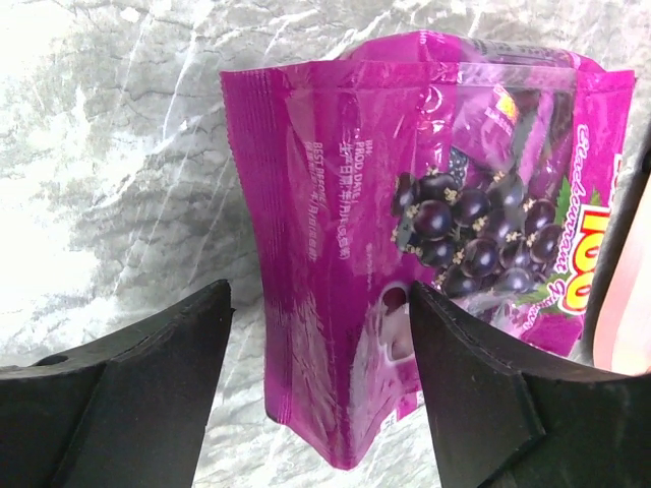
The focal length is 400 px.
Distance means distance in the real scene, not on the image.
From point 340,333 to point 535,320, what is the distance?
0.327 ft

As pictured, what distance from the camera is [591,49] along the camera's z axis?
22.1cm

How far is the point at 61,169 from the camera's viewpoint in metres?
0.127

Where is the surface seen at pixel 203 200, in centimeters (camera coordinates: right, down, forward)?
(-4.9, -1.5, 15.1)

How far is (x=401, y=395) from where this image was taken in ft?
0.486

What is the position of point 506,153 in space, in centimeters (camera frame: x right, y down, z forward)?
(6.0, -3.1, 13.8)

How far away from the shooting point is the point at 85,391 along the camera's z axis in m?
0.062

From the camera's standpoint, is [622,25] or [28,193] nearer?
[28,193]

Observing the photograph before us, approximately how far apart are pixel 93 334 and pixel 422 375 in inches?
4.72

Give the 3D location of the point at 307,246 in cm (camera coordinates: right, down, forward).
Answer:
(-0.7, 0.1, 11.4)

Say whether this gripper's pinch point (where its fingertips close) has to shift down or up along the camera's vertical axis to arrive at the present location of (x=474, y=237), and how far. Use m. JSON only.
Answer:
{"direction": "up", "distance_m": 0.020}

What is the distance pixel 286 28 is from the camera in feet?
0.474

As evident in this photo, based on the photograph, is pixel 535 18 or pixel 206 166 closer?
pixel 206 166

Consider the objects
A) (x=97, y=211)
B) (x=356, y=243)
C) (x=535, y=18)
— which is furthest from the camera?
(x=535, y=18)

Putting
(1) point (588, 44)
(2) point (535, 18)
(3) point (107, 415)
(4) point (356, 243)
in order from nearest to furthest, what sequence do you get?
1. (3) point (107, 415)
2. (4) point (356, 243)
3. (2) point (535, 18)
4. (1) point (588, 44)

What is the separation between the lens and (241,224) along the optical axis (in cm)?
16.0

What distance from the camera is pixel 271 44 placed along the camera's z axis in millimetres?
144

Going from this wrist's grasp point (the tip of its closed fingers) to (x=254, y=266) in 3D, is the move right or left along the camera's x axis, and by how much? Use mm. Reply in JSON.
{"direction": "left", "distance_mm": 28}

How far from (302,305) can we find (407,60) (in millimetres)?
78

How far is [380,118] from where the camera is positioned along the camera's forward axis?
0.106 metres

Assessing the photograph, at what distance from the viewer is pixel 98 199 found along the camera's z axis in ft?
0.440

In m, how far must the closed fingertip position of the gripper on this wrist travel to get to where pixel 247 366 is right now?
0.062

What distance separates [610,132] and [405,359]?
4.54 inches

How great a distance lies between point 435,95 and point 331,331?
0.252 ft

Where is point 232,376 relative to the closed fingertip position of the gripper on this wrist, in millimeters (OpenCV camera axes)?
(-41, 43, 32)

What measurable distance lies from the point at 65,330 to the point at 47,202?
0.155 feet
